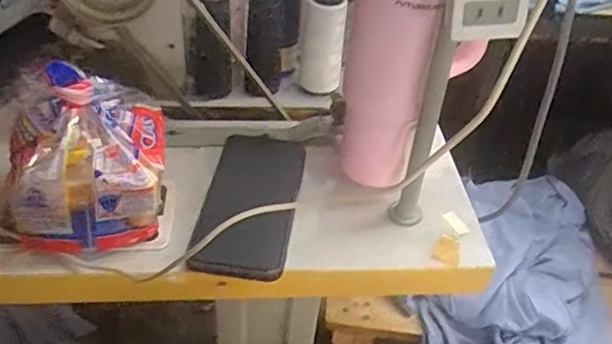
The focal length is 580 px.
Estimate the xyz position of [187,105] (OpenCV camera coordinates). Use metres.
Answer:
(-0.128, -0.072, 0.626)

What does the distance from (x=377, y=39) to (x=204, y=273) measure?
23.2cm

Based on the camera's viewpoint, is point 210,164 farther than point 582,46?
No

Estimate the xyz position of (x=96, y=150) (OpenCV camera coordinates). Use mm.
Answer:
(-156, -16, 431)

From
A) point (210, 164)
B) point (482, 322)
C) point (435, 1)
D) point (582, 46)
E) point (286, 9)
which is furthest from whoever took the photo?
point (582, 46)

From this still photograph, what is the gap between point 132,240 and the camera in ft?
1.540

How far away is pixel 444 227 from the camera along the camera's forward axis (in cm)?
51.6

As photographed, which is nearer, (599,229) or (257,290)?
(257,290)

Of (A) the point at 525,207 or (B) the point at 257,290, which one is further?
(A) the point at 525,207

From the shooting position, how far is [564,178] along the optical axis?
3.175 ft

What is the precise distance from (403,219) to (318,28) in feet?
0.725

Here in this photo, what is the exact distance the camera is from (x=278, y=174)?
54.5cm

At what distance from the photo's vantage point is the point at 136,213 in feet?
1.488

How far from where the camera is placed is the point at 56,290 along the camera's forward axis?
461 millimetres

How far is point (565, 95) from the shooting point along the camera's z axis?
3.022 feet

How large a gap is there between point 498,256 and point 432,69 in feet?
1.307

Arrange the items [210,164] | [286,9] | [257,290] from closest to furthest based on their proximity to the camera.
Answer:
[257,290] < [210,164] < [286,9]

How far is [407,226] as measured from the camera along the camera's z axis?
0.516 meters

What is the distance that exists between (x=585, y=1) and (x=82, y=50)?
67.2 cm

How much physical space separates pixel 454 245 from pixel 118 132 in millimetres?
296

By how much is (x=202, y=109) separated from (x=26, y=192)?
24.0cm

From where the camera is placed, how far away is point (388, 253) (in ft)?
1.642

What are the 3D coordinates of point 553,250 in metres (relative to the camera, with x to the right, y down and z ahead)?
(0.352, 0.111, 0.822)
